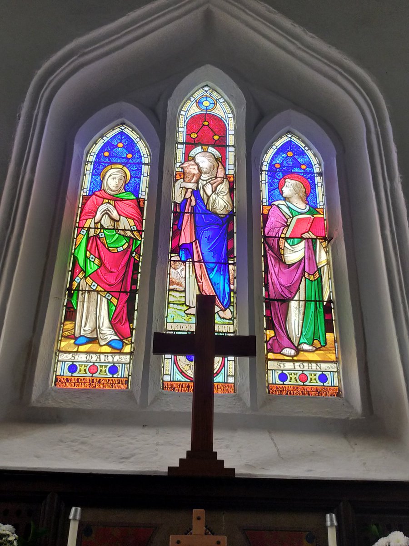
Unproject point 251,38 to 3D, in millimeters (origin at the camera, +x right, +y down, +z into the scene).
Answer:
(418, -2083, 5172)

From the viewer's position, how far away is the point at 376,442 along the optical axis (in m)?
3.72

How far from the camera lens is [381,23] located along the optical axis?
4.96 metres

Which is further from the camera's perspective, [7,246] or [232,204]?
[232,204]

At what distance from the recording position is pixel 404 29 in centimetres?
492

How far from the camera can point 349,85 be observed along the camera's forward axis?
15.8 ft

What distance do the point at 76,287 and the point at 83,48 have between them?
1.99 metres

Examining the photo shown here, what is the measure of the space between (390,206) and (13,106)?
9.40ft

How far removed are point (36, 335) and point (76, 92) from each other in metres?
2.12

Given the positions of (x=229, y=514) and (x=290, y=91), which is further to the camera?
(x=290, y=91)

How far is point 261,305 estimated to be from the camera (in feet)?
14.2

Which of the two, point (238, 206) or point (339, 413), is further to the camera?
point (238, 206)

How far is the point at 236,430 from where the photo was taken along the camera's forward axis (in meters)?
3.78

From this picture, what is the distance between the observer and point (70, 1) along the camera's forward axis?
4898 mm

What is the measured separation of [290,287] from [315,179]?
1158 mm

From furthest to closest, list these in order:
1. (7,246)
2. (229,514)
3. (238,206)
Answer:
(238,206) → (7,246) → (229,514)

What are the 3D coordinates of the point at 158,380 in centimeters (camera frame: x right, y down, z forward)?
(-32, 74, 402)

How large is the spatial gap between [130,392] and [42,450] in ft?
2.41

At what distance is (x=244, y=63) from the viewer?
5371mm

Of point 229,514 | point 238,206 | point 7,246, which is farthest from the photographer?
point 238,206

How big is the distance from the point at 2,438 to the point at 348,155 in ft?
11.3

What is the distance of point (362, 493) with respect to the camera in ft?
9.87

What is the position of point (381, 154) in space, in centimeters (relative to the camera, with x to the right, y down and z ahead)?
(134, -90, 443)
